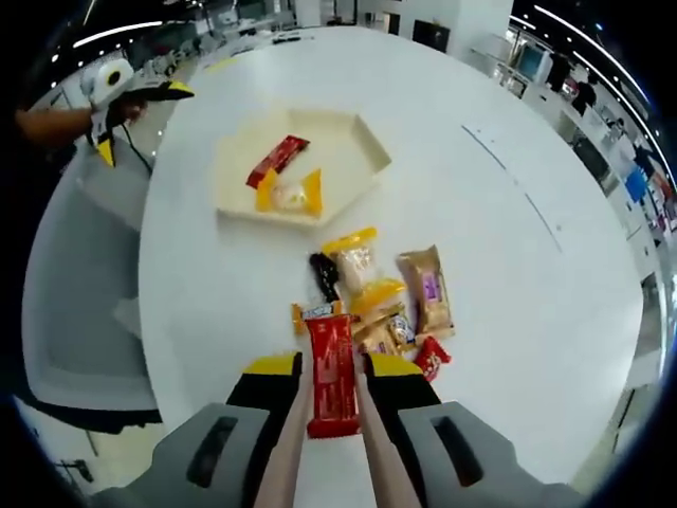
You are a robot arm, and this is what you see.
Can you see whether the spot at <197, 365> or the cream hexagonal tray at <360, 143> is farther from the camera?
The cream hexagonal tray at <360, 143>
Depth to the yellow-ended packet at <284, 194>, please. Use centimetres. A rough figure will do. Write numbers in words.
Twenty-two centimetres
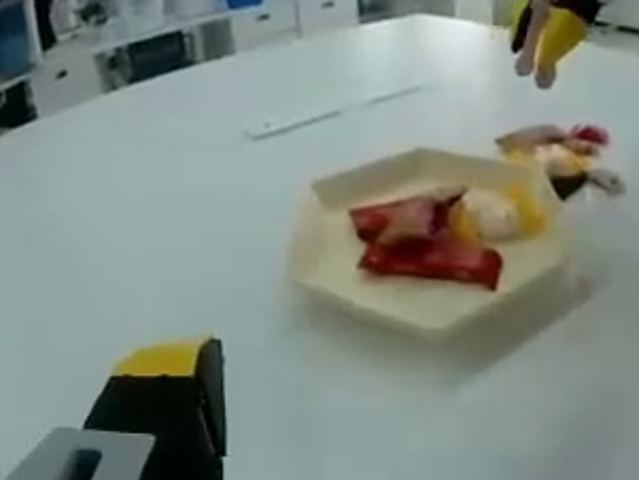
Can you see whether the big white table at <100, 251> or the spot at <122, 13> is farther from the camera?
The spot at <122, 13>
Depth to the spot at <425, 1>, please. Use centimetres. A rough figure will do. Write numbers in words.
Three hundred twenty centimetres
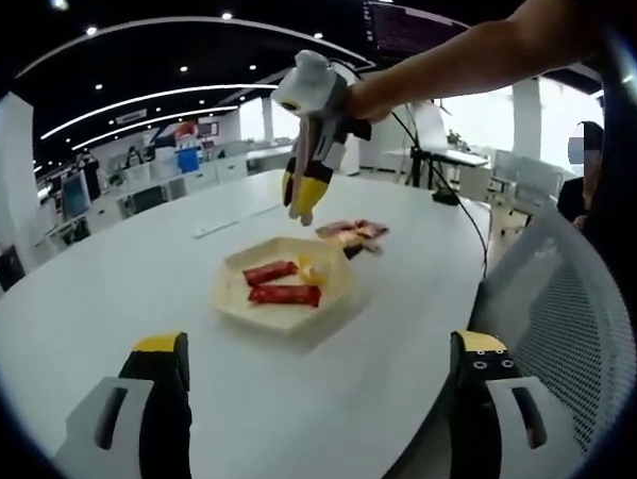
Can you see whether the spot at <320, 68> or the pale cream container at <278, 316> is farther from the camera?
The pale cream container at <278, 316>
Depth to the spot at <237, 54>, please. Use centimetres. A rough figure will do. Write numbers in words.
Two hundred ninety-seven centimetres
